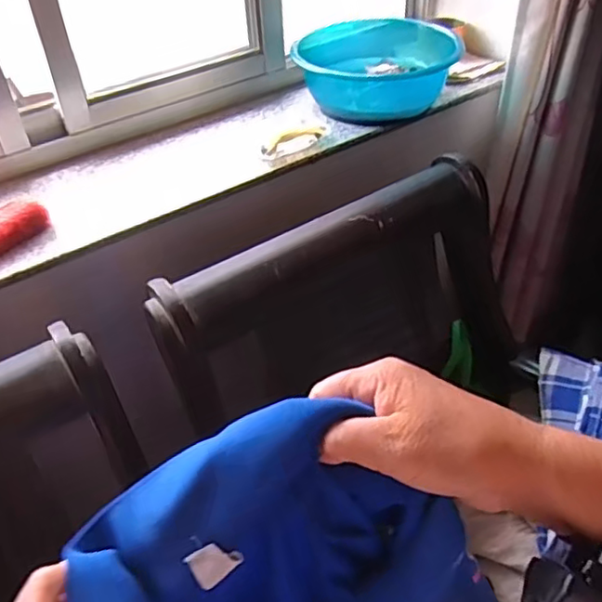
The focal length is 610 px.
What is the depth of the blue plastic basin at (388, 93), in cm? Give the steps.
Opposite edges: (290, 59), (464, 46)
Real span: about 33.3 cm
Apparent span = sqrt((464 - 290)^2 + (59 - 46)^2) = 174 px
Distance = focal length * real span / apparent span = 610 * 33.3 / 174 = 116.7 cm
